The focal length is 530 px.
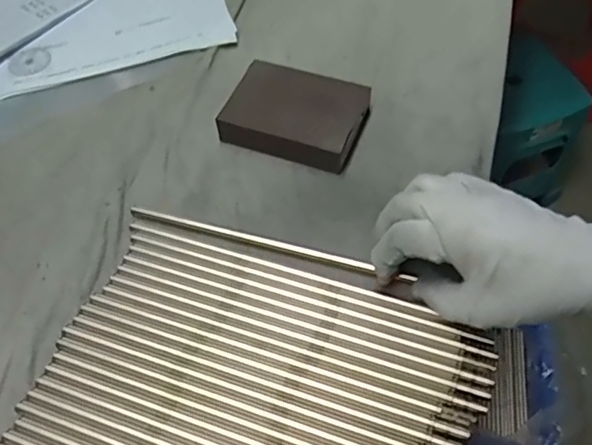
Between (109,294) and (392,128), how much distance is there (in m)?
0.23

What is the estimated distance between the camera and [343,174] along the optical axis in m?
0.39

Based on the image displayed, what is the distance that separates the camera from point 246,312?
0.33 metres

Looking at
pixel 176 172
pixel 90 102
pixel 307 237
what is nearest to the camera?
pixel 307 237

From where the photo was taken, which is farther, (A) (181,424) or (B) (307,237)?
(B) (307,237)

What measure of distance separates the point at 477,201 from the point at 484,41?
0.732 feet

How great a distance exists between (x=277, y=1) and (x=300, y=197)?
0.734ft

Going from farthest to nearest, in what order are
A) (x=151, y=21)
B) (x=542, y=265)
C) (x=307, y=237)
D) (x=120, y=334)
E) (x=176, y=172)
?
1. (x=151, y=21)
2. (x=176, y=172)
3. (x=307, y=237)
4. (x=120, y=334)
5. (x=542, y=265)

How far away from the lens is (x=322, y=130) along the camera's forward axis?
37.3 centimetres

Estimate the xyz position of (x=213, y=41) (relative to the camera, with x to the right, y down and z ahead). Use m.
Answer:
(-0.071, -0.156, 0.459)

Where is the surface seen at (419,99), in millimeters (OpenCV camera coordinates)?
(98, -97, 419)

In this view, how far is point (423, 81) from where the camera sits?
1.422 ft

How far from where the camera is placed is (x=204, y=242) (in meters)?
0.35

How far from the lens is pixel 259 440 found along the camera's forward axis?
0.921 feet

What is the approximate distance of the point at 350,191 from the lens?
14.88 inches

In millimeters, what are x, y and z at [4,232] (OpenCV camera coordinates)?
(-200, 7, 366)

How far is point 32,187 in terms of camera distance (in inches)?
15.19

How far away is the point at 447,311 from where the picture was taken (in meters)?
0.30

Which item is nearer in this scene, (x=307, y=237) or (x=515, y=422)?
(x=307, y=237)

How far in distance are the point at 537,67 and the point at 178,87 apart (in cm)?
88.3

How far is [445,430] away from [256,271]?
0.14 m

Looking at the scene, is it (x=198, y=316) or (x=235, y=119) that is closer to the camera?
(x=198, y=316)

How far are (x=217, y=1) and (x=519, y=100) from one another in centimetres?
80.7
